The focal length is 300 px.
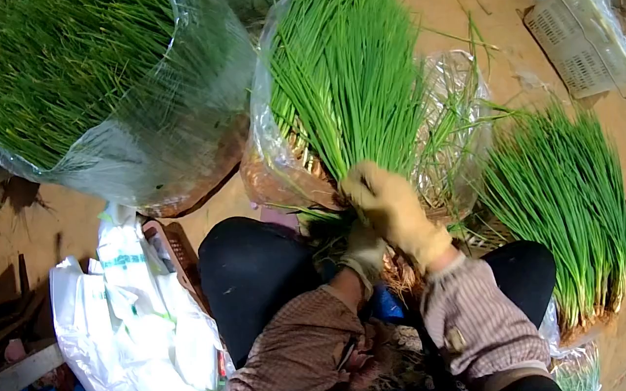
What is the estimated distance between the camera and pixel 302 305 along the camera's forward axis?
1.099 feet

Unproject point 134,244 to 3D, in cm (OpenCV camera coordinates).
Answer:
(-39.1, 9.8, 56.7)

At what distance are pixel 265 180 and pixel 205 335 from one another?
0.376 m

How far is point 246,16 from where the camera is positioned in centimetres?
61.5

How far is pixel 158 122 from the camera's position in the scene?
0.366 m

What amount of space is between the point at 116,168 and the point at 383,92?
1.742 ft

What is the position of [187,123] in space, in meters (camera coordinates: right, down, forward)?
(-0.194, -0.113, 0.428)

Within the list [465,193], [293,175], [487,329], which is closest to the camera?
[487,329]

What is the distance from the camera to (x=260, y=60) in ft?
1.771

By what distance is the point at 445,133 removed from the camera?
2.539 feet

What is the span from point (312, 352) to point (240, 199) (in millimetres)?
517

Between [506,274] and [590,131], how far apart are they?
491 mm

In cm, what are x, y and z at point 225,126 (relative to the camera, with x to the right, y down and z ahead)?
(-17.0, -13.5, 56.2)

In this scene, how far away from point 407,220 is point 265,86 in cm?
35.7

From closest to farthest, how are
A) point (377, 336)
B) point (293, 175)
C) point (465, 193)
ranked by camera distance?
point (377, 336), point (293, 175), point (465, 193)

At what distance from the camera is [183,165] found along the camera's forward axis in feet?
1.748

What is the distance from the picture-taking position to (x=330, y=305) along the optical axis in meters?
0.346

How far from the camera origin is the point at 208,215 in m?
0.752

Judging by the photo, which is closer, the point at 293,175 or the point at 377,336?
the point at 377,336

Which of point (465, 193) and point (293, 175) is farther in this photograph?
point (465, 193)

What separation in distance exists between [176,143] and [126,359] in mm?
467

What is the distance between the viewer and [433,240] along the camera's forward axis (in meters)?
0.311
